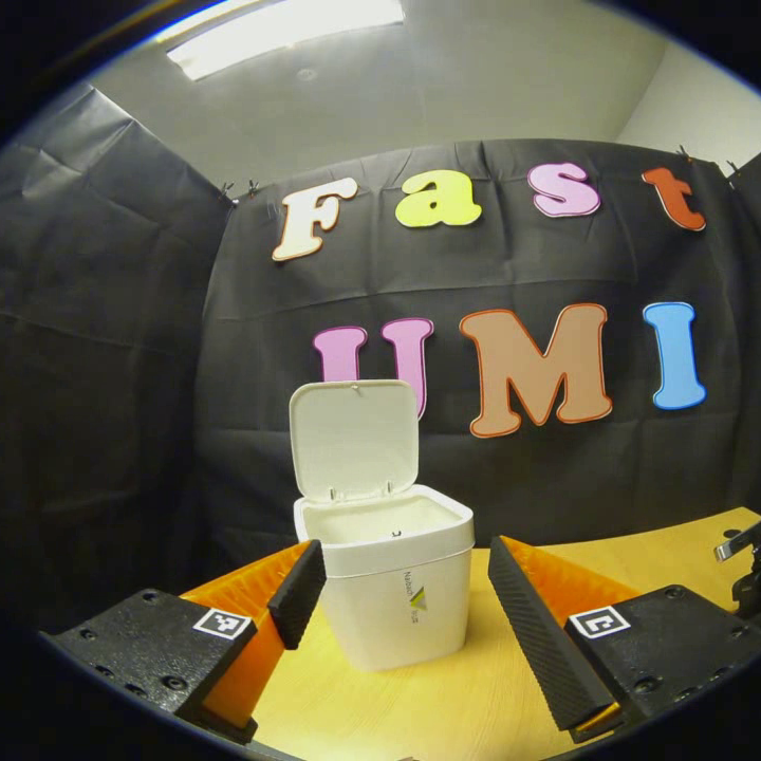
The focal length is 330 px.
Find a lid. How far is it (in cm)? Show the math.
Pixel: (352, 415)
Endpoints: (291, 443), (418, 437)
Apparent size = √((418 - 291)² + (443 - 437)²) = 127 px
Physical size ≈ 18.9 cm
Distance from the camera = focal length · physical size / apparent size = 330 · 18.9 / 127 = 49.1 cm
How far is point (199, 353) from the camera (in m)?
0.89
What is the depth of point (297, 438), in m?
0.43
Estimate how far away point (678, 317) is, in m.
0.57
